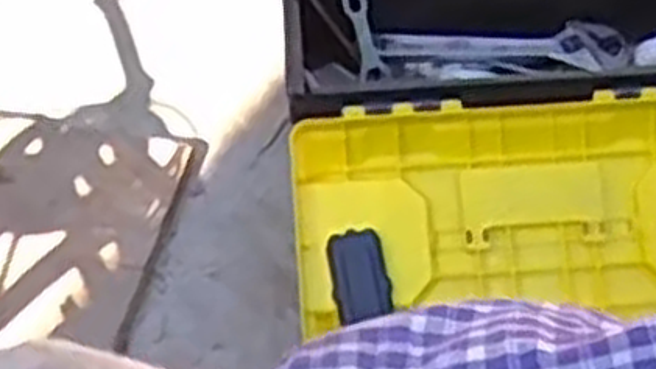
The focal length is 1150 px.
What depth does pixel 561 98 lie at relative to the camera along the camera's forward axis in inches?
41.21

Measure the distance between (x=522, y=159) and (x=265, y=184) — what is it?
0.27 metres

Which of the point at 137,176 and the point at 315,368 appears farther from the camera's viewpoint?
the point at 137,176

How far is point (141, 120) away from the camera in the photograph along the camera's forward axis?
1.24m

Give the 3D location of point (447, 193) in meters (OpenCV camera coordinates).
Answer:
(0.110, 0.009, 1.048)

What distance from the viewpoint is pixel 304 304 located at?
1.03 m

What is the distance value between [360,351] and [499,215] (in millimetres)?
681

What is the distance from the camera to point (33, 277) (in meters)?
1.08

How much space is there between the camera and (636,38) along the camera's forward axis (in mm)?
1202

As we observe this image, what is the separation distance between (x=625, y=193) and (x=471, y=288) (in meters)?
0.18

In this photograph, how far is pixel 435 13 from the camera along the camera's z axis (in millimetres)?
1208

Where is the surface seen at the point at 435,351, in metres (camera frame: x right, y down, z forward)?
(0.035, 0.054, 0.377)

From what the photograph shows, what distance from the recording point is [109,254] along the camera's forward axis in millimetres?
1087

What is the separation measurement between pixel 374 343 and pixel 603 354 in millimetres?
76

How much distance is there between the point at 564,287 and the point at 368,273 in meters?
0.18

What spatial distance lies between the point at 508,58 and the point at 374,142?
257mm

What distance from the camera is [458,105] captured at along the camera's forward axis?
3.400ft

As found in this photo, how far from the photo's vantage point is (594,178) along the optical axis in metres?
1.05

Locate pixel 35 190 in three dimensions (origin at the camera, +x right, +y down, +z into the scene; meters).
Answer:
(-0.283, 0.005, 1.132)
